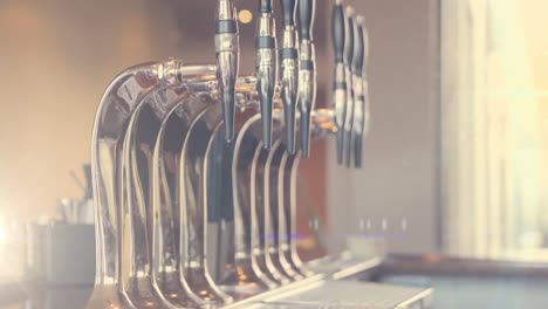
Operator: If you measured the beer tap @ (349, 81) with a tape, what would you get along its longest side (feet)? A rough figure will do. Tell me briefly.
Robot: 1 ft, roughly.
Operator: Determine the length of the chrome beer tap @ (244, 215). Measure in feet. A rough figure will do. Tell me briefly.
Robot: 1 ft or so.
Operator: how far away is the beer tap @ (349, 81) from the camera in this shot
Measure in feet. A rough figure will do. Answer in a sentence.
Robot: The beer tap @ (349, 81) sits about 9 ft away.
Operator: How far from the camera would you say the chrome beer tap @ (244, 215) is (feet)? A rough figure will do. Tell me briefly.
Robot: Estimated at 8 ft.
